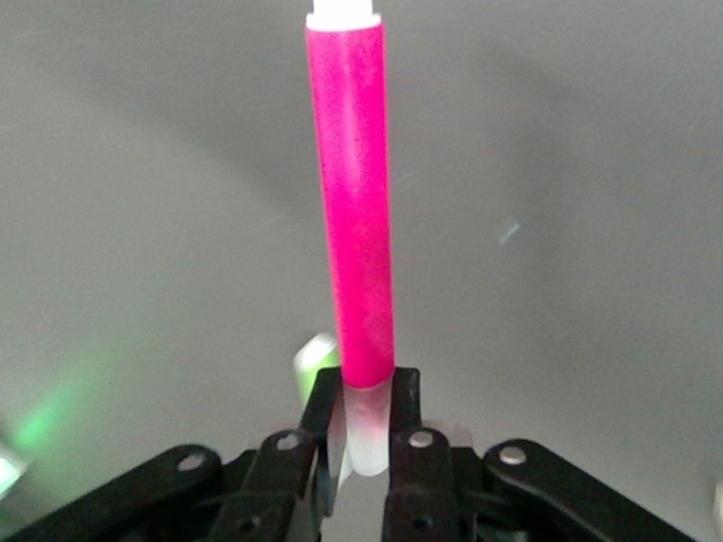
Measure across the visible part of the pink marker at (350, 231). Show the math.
Physical span ~ 1.4 cm
Endpoints: (326, 232), (389, 230)
Span in the image = sqrt((389 - 326)**2 + (232 - 230)**2) = 63 px
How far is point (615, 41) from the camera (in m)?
0.197
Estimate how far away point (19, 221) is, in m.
0.337
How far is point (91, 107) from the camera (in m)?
0.274
